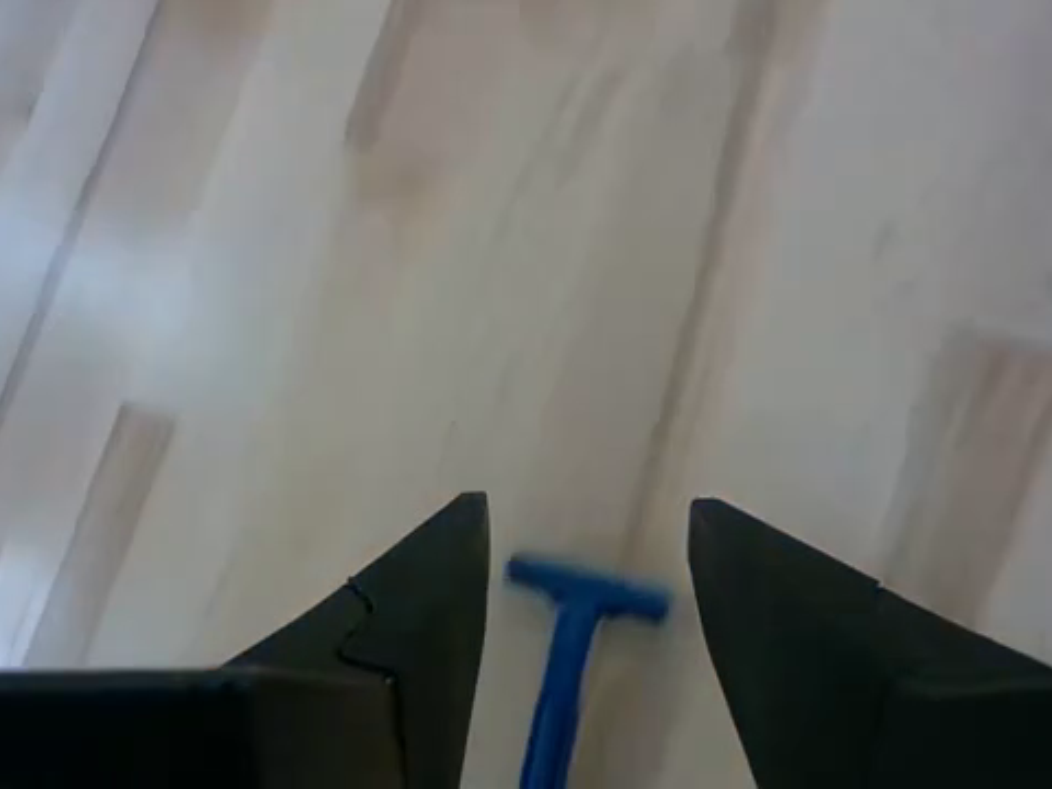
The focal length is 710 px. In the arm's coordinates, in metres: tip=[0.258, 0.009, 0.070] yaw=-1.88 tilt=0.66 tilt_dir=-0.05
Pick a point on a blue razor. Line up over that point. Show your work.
Blue razor: at (568, 638)
Spot straight below the gripper: (625, 557)
Offset right in the picture ≈ -0.014 m
Offset up in the picture ≈ -0.019 m
Picture right, in the arm's axes = (cos(yaw), sin(yaw)) = (cos(-1.88), sin(-1.88)) = (-0.304, -0.953)
Picture up, in the arm's axes = (-sin(yaw), cos(yaw)) = (0.953, -0.304)
Move = offset right × picture right + offset up × picture up = -0.014 × (-0.304, -0.953) + (-0.019) × (0.953, -0.304) = (-0.014, 0.019) m
Goal = tip + move = (0.258, 0.009) + (-0.014, 0.019) = (0.244, 0.028) m
Length of the move = √((-0.014)² + 0.019²) = 0.024 m
Lined up before moving (within 0.02 m)? 0.024 ≥ 0.02, so no
